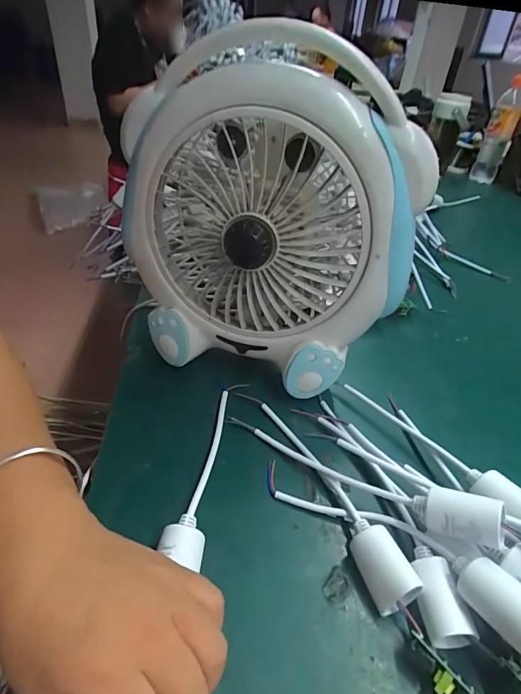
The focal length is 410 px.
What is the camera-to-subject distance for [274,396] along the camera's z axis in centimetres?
38.4

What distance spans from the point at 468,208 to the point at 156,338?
0.835 m

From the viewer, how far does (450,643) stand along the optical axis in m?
0.241

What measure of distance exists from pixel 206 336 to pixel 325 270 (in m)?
0.135

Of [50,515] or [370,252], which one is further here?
[370,252]

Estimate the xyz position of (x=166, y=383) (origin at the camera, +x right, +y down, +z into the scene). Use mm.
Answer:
(-92, 36, 399)

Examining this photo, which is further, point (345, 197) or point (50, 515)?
point (345, 197)

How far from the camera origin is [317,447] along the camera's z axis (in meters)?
0.348

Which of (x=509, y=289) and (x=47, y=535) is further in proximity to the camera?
(x=509, y=289)

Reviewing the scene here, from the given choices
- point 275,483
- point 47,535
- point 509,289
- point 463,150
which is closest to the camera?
point 47,535

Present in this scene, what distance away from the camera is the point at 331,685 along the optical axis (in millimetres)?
222

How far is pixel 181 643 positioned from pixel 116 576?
4.3 cm

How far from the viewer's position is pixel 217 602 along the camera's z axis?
0.705 ft

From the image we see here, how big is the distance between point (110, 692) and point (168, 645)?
2.8 cm

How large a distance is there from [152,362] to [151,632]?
272 mm

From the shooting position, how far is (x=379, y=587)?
0.248 m

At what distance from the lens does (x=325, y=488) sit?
0.314 m

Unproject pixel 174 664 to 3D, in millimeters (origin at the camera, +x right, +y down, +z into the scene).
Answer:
(-38, 142, 181)

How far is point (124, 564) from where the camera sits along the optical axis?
0.676ft

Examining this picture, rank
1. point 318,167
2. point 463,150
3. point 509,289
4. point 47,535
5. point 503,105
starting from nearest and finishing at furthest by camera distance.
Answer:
point 47,535
point 318,167
point 509,289
point 503,105
point 463,150

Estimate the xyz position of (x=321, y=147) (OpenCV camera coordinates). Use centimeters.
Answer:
(4.3, -13.9, 28.2)

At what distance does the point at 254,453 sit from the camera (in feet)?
1.110

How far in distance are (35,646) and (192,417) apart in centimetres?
20.0
